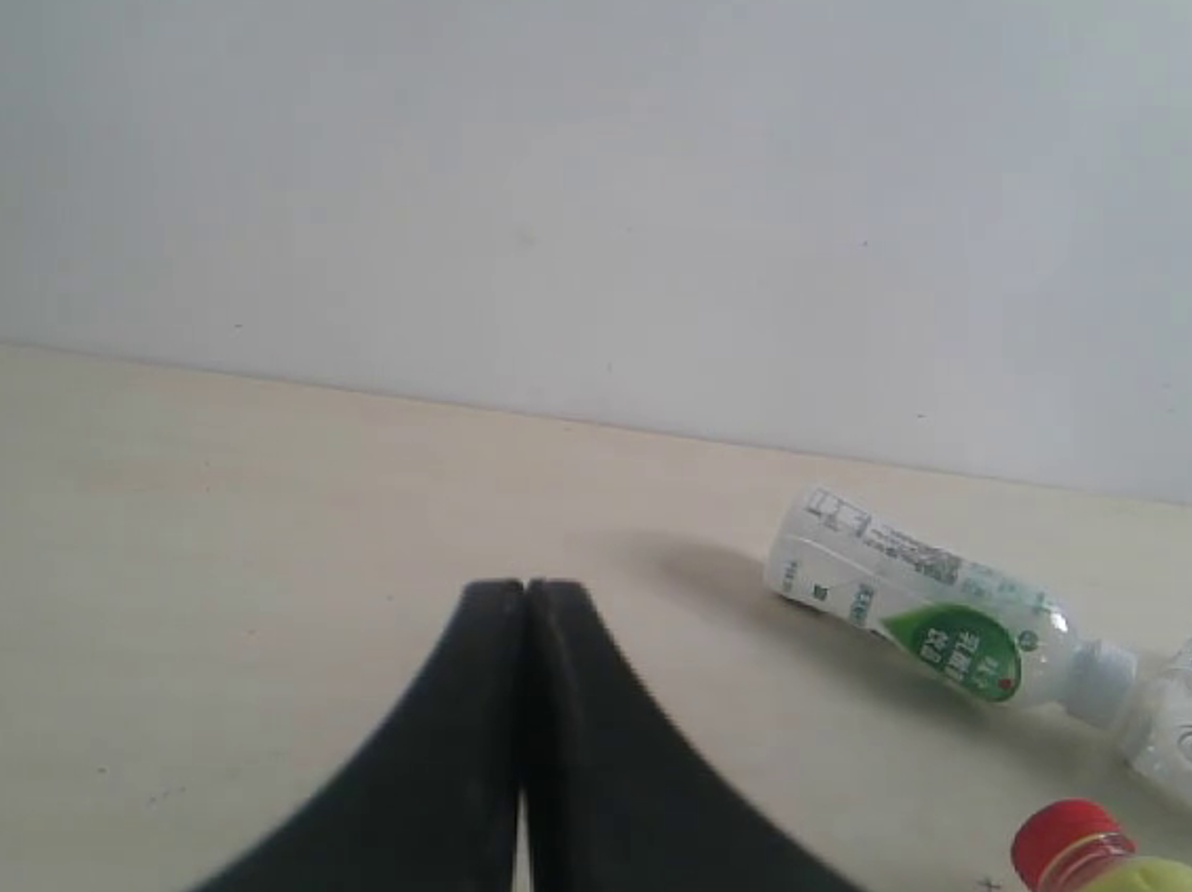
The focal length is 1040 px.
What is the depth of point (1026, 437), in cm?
81.1
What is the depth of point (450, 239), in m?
0.666
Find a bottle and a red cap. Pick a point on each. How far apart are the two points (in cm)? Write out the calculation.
Bottle: pixel (982, 627), depth: about 51.2 cm
Red cap: pixel (1070, 821), depth: about 38.0 cm
Gap across the image: about 4.7 cm
Depth gap = 51.2 - 38.0 = 13.2 cm
Total distance = sqrt(gap across the image^2 + depth gap^2) = sqrt(4.7^2 + 13.2^2) = 14.0 cm
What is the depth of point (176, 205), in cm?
62.9
